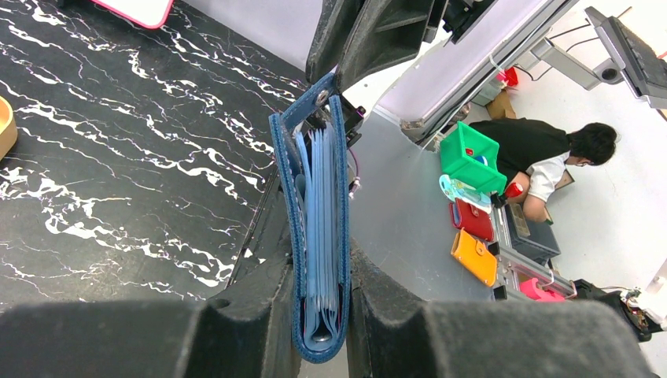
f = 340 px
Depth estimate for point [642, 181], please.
Approximately 2.112 m.
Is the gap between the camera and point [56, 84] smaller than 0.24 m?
No.
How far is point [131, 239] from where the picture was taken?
Approximately 0.413 m.
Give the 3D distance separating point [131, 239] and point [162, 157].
Approximately 0.133 m.
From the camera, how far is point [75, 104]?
Approximately 0.469 m.
